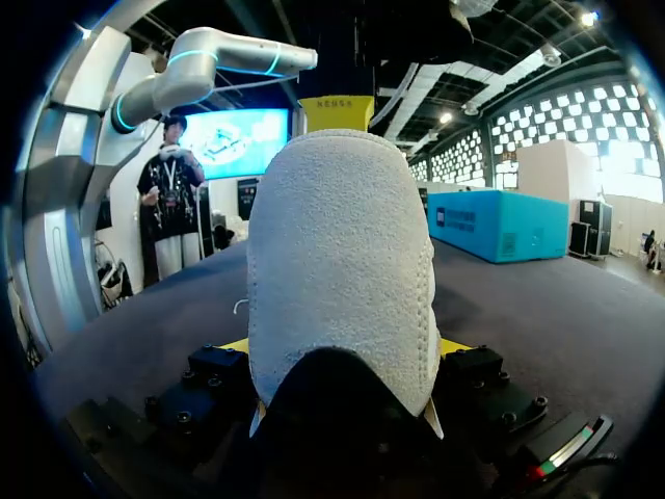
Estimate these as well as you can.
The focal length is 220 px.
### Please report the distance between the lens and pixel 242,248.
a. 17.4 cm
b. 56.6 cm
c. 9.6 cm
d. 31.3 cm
b

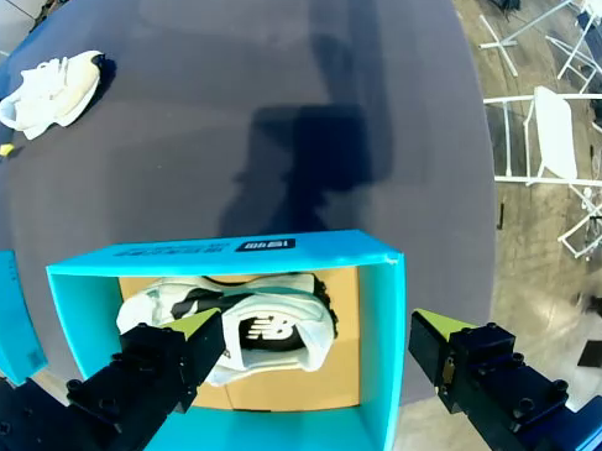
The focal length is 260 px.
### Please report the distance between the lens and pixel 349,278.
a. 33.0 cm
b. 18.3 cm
a

